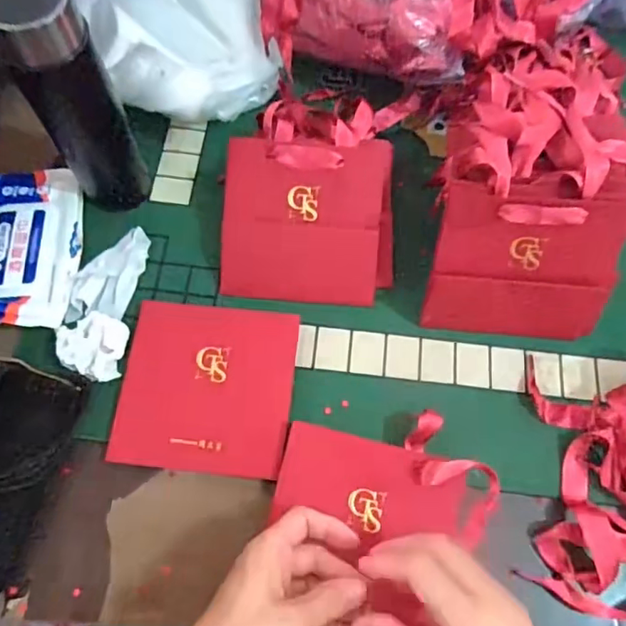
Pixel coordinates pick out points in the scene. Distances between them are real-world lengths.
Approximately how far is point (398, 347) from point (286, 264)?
0.408 feet

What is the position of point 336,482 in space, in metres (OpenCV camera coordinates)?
(0.018, 0.131, 0.422)

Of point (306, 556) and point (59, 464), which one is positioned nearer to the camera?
point (306, 556)

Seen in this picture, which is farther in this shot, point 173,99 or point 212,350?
point 173,99

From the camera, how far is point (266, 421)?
448 millimetres

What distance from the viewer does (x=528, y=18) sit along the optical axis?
1.778 feet

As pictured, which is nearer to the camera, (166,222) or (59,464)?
(59,464)

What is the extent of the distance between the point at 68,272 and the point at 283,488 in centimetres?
26.7

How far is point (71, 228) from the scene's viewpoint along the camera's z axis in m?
0.50

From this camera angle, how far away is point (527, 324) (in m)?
0.48

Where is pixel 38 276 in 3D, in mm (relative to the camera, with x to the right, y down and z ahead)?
(-240, -32, 478)

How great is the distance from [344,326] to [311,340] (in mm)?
33

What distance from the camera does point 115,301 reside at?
1.603 feet

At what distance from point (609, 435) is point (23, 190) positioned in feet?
1.82

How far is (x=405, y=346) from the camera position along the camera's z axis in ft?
1.59

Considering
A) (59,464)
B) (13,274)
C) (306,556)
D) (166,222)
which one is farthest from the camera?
(166,222)

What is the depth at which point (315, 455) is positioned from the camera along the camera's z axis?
42.5 cm

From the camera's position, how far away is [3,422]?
0.43 meters

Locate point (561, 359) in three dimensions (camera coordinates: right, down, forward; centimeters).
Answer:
(21.8, 4.1, 47.9)

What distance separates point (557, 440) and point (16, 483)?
432 millimetres

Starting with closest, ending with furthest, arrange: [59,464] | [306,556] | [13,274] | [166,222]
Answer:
[306,556], [59,464], [13,274], [166,222]

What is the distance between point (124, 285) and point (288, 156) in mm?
187

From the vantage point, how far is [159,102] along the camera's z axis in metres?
0.51
